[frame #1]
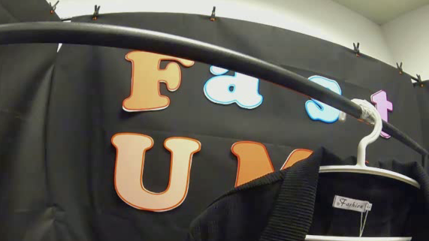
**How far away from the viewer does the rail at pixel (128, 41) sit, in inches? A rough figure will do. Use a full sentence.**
The distance between the camera and the rail at pixel (128, 41) comes out to 6 inches.

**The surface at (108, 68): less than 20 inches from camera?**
no

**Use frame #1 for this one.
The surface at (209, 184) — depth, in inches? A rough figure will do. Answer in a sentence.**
The estimated depth of the surface at (209, 184) from the camera is 34 inches.

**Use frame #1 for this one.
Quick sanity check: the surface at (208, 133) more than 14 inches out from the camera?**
yes

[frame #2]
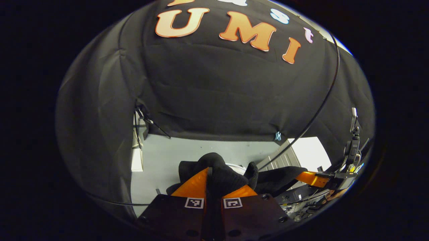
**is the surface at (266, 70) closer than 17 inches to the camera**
no

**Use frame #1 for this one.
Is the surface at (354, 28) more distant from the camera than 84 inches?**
no

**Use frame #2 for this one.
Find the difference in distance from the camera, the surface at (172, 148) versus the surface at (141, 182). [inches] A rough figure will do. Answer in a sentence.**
Relative to the camera, the surface at (172, 148) is deeper than the surface at (141, 182) by 14 inches.

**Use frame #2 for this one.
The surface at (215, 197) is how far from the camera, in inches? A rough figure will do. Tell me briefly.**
The surface at (215, 197) sits 3 inches from the camera.

